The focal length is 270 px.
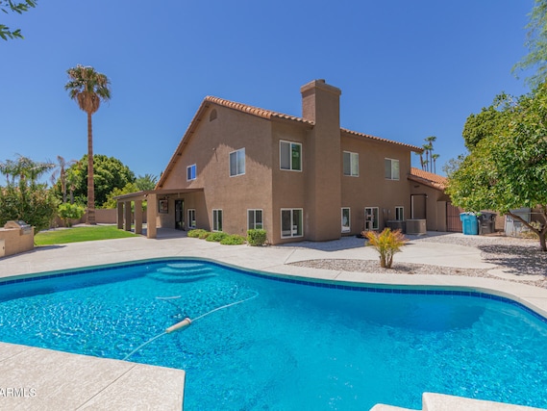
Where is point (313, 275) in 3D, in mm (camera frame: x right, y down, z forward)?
(1268, 2189, 8601)

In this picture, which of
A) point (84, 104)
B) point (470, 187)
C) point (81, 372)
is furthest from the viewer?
point (84, 104)

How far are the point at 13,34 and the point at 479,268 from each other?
478 inches

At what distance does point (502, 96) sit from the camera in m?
17.8

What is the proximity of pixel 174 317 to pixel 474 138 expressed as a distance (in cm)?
2661

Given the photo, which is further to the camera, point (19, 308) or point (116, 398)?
point (19, 308)

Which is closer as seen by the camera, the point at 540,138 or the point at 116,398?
the point at 116,398

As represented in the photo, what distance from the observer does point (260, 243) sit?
49.1 ft

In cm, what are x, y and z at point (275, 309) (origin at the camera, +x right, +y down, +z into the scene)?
(5, 268, 710)

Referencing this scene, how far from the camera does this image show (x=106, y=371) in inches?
145

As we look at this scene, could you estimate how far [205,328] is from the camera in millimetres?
6076

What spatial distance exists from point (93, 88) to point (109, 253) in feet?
83.1

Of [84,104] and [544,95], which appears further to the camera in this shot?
[84,104]

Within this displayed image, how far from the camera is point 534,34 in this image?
44.1 feet

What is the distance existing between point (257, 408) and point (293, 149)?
13589 mm

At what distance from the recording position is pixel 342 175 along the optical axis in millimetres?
18097

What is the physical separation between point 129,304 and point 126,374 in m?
4.42

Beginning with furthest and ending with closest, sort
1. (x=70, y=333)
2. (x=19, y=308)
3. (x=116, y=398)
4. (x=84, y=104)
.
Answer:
(x=84, y=104) → (x=19, y=308) → (x=70, y=333) → (x=116, y=398)

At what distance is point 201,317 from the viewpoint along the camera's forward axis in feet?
21.9

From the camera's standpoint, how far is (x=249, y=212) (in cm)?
1650

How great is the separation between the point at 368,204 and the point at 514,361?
15.3 metres

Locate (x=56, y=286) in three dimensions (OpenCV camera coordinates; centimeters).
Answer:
(-709, 263, 904)

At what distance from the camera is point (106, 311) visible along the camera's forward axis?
7003 millimetres
